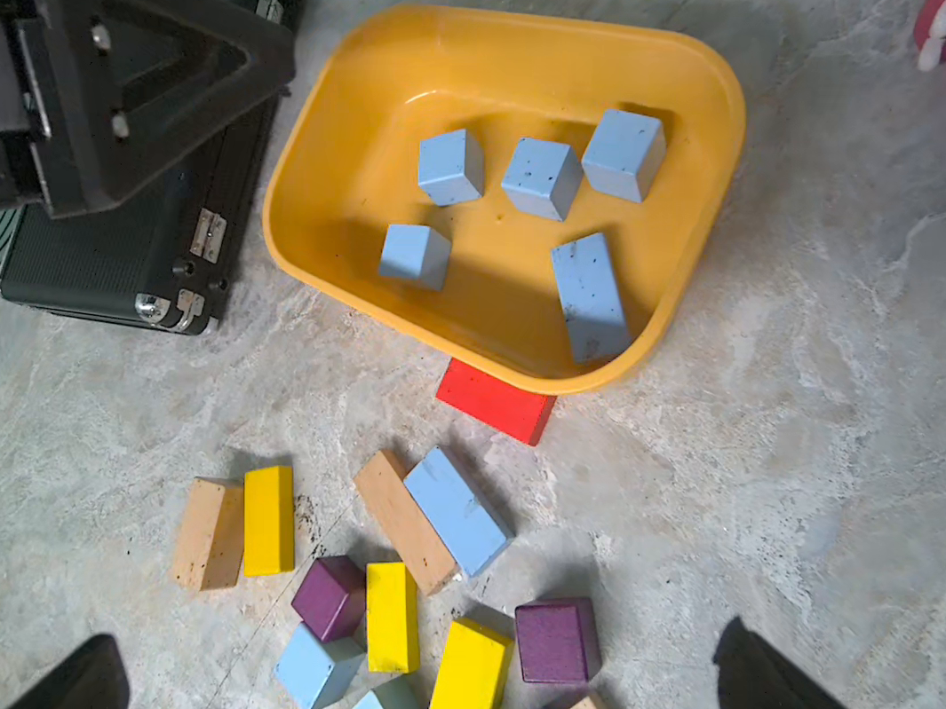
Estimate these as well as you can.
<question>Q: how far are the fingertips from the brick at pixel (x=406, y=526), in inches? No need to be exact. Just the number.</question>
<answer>9</answer>
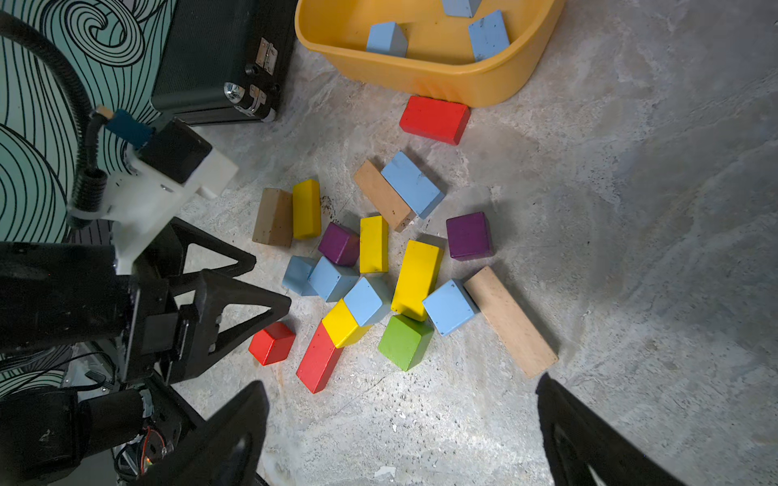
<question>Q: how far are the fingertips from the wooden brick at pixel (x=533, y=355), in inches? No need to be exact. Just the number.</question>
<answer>5</answer>
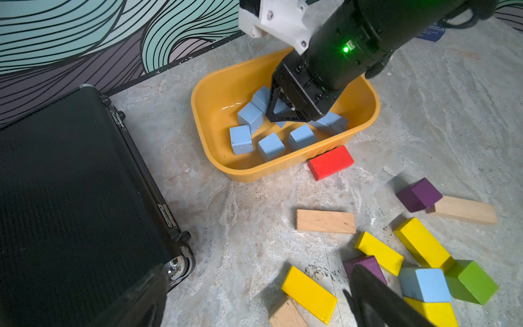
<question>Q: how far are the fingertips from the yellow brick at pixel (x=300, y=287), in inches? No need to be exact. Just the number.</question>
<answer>6</answer>
